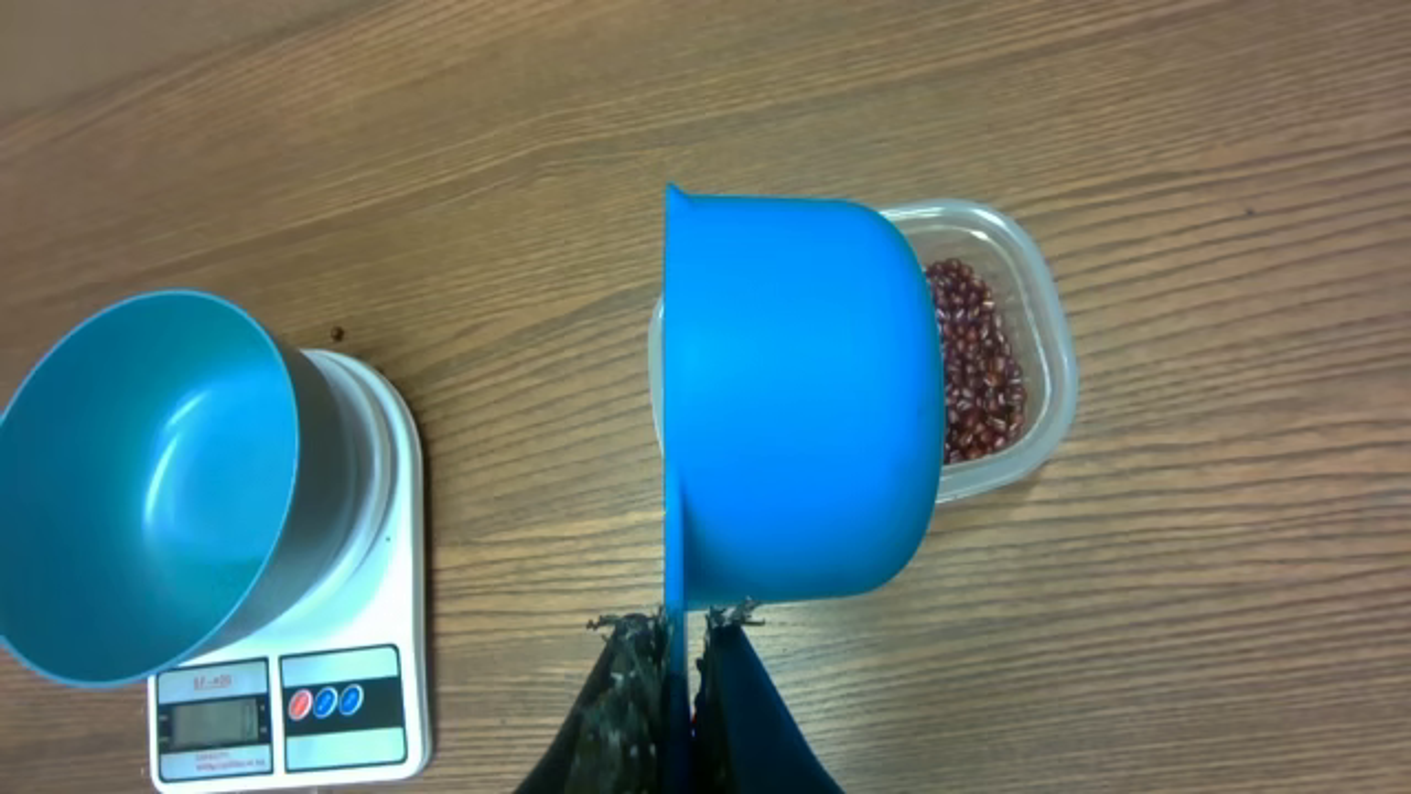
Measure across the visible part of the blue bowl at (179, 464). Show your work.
Real span ≈ 16.3 cm
Edge pixels: (178, 292), (178, 662)
Span in the image = 662 - 292 = 370 px
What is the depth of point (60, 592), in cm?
32.0
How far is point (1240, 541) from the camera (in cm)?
29.5
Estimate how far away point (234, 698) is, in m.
0.355
